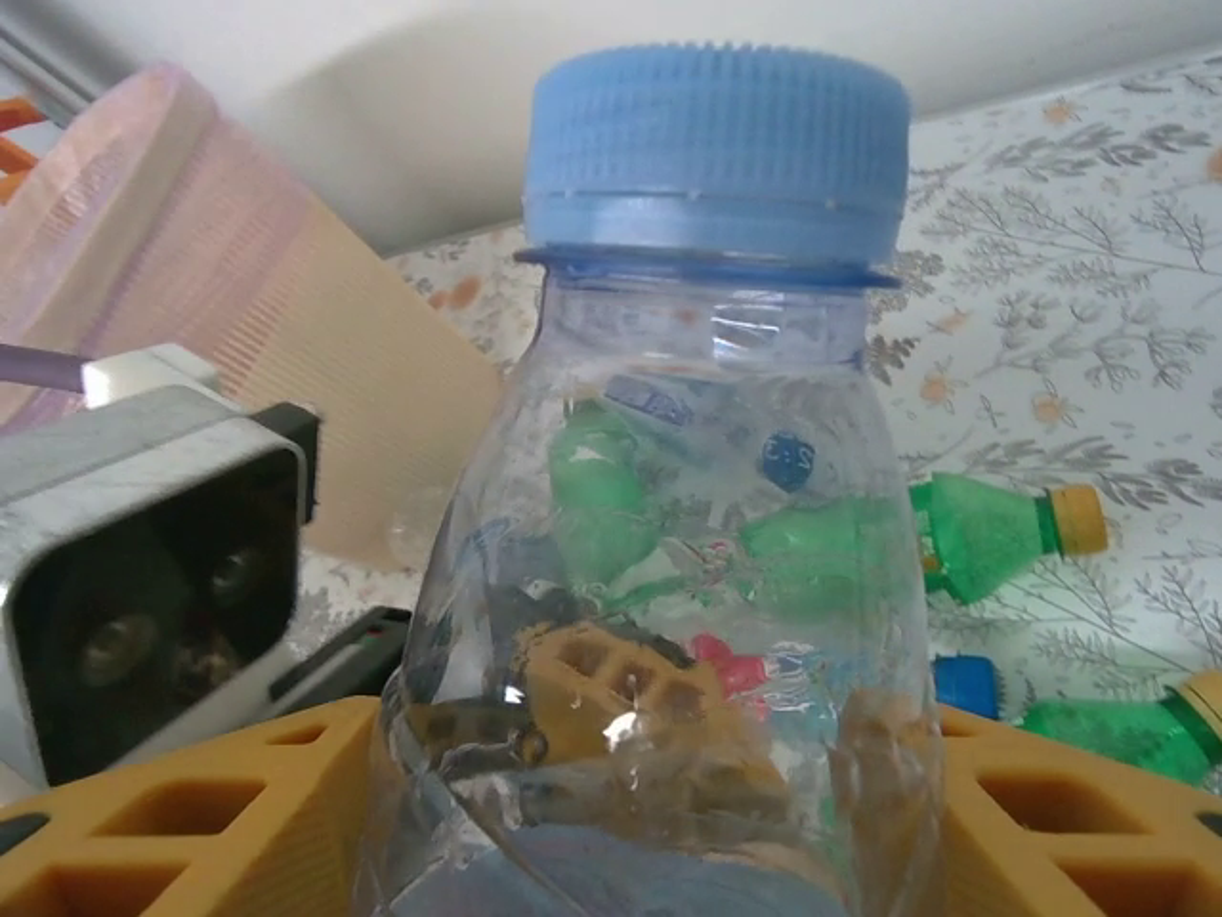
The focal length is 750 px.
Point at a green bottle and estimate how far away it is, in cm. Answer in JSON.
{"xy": [1169, 736], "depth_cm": 26.6}
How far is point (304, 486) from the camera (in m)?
0.12
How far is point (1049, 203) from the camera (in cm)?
42.6
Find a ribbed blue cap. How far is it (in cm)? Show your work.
Position in the image: (745, 151)
Opposite edges: (711, 251), (723, 47)
Span in pixels = √((723 - 711)² + (251 - 47)²) = 204 px
Actual span ≈ 1.9 cm
Distance from the camera = focal length · actual span / span in pixels = 750 · 1.9 / 204 = 7.0 cm
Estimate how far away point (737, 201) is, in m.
0.07
